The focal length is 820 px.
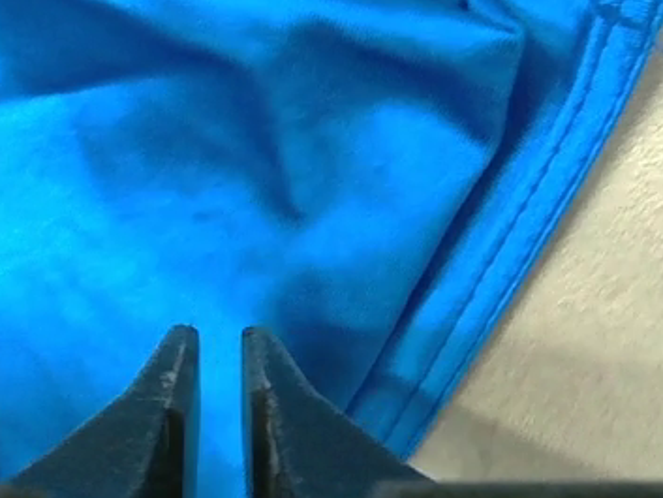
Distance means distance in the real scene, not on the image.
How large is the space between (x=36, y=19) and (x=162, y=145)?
0.04 m

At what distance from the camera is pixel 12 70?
176 mm

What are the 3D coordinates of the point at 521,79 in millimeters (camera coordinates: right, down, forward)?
(30, -27, 138)

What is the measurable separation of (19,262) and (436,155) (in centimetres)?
10.3

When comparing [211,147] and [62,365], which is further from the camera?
[62,365]

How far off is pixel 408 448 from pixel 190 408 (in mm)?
52

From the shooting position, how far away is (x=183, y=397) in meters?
0.11

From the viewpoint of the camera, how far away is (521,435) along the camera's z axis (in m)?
0.15

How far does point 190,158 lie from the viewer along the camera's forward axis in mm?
164

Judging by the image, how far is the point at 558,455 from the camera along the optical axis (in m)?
0.15

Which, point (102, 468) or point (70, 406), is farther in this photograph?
point (70, 406)

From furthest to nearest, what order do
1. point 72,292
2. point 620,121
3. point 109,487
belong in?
point 72,292 > point 620,121 > point 109,487

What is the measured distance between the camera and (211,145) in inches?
6.37

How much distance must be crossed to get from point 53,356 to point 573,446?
117mm

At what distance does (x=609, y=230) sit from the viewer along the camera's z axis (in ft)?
0.46

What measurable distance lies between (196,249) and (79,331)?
1.58 inches

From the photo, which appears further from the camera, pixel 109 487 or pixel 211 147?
pixel 211 147

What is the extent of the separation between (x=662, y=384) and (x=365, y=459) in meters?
0.07

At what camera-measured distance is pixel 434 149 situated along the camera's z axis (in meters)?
0.14

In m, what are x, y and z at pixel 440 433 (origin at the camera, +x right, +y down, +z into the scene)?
(0.020, 0.035, 0.157)

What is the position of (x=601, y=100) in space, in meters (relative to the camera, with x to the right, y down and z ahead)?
(0.042, -0.023, 0.134)

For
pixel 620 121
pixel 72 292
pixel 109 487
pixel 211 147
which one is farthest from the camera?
pixel 72 292

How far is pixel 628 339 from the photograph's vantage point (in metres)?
0.14
